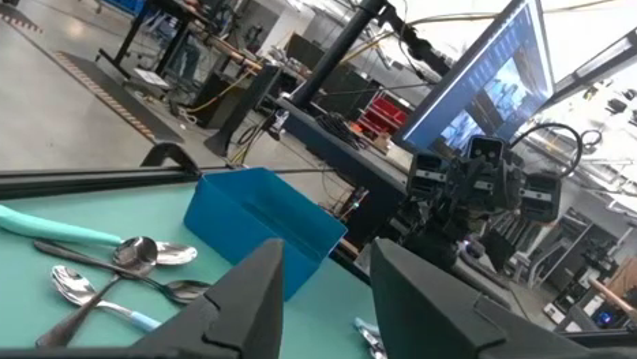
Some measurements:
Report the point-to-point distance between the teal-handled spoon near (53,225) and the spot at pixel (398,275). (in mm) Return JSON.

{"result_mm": 373}

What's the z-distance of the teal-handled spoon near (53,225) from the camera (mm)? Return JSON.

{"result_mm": 367}

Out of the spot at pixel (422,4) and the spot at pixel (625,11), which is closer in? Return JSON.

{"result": "spot at pixel (625,11)"}

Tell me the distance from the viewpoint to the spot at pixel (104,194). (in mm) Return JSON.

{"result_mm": 490}

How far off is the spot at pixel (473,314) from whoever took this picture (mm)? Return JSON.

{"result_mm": 69}

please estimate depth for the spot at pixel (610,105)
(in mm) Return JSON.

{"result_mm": 4015}

